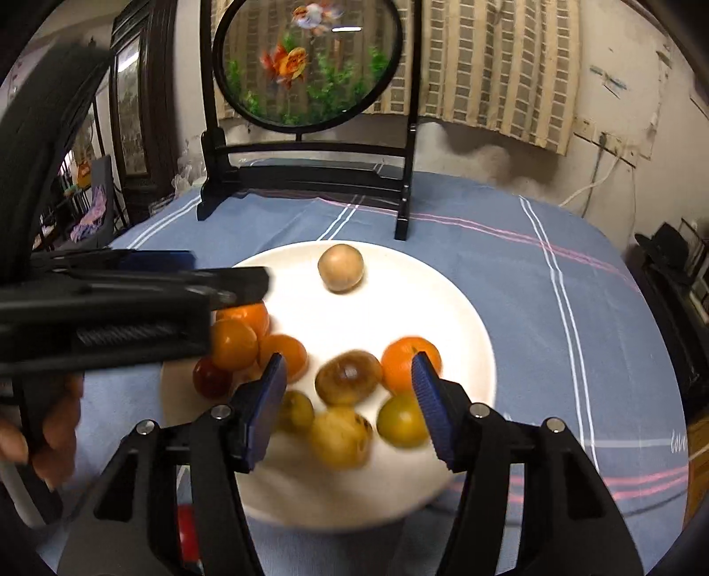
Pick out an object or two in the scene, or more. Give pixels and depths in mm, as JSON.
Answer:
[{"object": "tan round fruit", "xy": [340, 268], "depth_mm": 244}, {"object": "round goldfish panel", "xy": [309, 65], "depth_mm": 287}, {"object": "white plate", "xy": [426, 301], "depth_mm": 239}]

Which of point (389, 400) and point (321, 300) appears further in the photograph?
point (321, 300)

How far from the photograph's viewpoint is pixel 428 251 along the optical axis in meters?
0.326

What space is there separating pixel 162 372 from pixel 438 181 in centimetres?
52.8

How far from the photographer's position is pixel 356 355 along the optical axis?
0.165m

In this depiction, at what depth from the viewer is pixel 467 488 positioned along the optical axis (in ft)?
0.155

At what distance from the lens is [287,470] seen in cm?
14.4

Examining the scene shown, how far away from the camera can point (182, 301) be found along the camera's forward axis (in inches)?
2.51

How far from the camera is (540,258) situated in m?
0.302

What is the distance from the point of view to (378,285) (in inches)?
10.28

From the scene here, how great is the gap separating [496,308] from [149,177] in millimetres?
1665

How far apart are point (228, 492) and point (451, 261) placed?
313 mm

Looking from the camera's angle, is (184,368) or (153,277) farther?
(184,368)

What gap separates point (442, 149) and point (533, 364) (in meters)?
0.898

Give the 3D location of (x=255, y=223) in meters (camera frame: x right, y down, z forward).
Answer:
(-0.140, -0.096, 0.371)

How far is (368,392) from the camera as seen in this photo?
0.157 metres

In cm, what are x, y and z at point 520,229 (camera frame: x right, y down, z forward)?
(26.1, -9.3, 35.5)

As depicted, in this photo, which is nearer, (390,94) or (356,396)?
(356,396)
